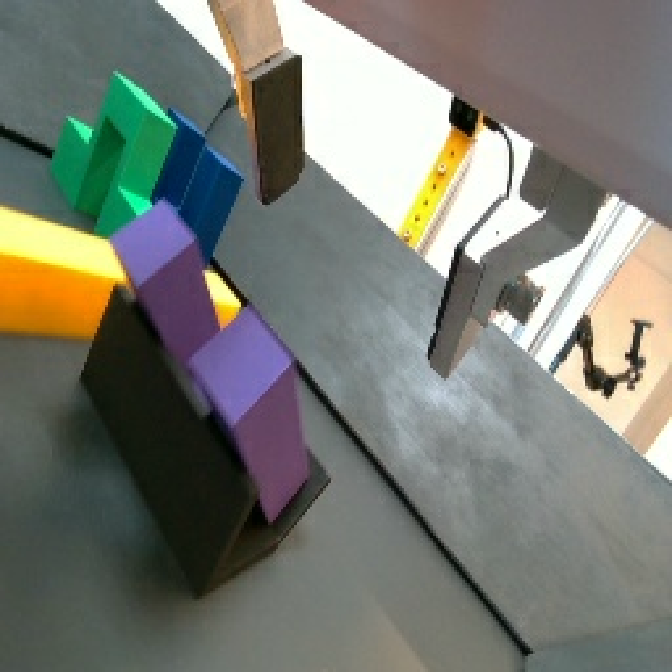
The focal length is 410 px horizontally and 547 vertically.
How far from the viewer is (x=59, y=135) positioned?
1.384 feet

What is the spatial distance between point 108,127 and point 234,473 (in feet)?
1.01

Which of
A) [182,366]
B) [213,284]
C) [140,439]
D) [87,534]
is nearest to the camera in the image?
[87,534]

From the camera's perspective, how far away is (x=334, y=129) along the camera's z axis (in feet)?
2.23

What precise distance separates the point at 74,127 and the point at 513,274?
41.9cm

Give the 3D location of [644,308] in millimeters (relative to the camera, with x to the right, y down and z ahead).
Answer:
(1770, -128, 2277)

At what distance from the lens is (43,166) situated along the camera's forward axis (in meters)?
0.40

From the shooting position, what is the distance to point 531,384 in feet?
1.43

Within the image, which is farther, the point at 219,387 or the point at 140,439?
the point at 140,439

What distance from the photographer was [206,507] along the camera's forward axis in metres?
0.18

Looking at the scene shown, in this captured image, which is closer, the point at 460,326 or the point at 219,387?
the point at 460,326

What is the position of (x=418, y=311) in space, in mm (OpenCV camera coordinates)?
(104, -24, 473)

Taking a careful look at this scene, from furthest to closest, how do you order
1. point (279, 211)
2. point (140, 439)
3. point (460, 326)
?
point (279, 211)
point (140, 439)
point (460, 326)

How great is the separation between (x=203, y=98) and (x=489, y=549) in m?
0.58

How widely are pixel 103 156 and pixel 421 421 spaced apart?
1.156 ft

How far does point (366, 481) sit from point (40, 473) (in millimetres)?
250

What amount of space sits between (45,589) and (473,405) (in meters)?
0.37

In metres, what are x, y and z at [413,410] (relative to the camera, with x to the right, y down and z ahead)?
(0.086, 0.054, 0.414)

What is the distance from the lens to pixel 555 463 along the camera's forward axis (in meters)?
0.40

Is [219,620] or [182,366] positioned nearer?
[219,620]

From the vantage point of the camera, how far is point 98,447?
0.672ft

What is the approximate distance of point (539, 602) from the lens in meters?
0.34

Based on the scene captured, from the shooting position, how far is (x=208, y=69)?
62.3cm
